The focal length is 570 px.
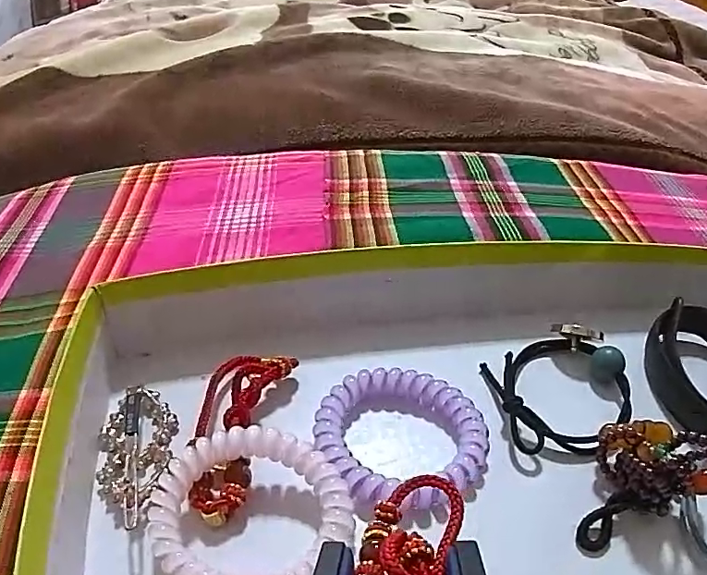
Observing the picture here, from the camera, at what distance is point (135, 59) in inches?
28.40

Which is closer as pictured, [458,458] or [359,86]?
[458,458]

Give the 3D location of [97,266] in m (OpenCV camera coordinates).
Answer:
(-0.125, -0.015, 0.260)

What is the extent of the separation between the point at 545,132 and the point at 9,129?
64.0 cm

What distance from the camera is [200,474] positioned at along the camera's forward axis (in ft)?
0.48

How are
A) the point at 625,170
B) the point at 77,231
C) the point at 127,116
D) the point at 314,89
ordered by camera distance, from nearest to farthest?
the point at 77,231 < the point at 625,170 < the point at 127,116 < the point at 314,89

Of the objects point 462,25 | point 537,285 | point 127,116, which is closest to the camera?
point 537,285

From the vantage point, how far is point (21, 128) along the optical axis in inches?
23.13

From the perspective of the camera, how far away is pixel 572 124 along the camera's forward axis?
0.65 m

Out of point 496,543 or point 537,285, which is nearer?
point 496,543

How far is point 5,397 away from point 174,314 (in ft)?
0.26

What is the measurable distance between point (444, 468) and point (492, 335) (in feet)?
0.21

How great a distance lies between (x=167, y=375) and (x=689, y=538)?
18.5 cm

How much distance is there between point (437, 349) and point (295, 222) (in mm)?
113

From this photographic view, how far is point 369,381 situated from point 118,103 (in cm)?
57.6

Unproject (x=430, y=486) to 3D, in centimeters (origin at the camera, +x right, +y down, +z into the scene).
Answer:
(2.1, 5.4, 14.7)

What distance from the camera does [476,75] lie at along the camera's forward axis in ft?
2.43

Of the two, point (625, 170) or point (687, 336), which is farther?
point (625, 170)

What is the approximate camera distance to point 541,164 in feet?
1.15

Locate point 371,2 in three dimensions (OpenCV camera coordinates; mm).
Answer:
(27, -655, 1179)

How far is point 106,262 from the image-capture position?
262 millimetres

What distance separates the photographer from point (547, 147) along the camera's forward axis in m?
0.64

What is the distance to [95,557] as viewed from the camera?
0.14m
